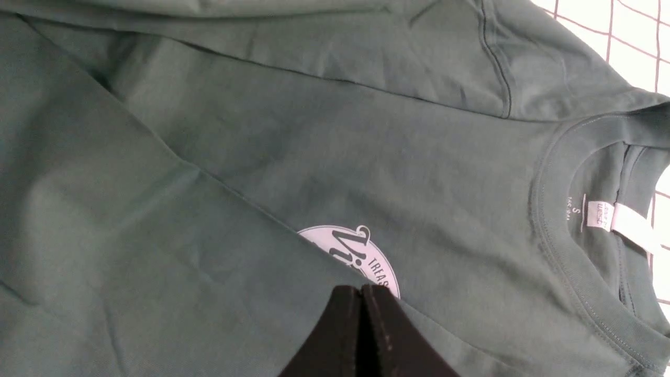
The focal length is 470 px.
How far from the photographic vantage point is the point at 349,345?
8.6 centimetres

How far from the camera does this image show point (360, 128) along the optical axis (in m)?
0.302

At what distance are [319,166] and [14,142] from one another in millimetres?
162

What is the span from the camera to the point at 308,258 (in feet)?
0.866

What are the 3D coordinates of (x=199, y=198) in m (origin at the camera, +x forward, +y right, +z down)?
(0.267, -0.081, 0.001)

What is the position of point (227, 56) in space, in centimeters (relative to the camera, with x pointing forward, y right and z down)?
(30.1, -7.4, -8.9)

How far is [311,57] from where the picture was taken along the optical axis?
317 mm

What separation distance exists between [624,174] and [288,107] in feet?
0.789

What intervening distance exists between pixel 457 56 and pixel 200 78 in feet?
0.581

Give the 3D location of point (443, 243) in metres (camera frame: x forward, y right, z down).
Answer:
(0.286, 0.059, 0.028)

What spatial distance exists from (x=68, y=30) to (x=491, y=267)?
0.282 meters

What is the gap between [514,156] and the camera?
1.051 feet

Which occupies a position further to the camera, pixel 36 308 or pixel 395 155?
pixel 395 155

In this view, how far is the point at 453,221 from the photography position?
29.2 cm

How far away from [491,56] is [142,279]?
273 millimetres

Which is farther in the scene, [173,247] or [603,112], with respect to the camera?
[603,112]

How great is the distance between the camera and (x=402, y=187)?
0.291 m

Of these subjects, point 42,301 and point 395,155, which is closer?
point 42,301

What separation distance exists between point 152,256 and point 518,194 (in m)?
0.225

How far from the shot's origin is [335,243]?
0.889ft

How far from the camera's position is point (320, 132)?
0.970 ft
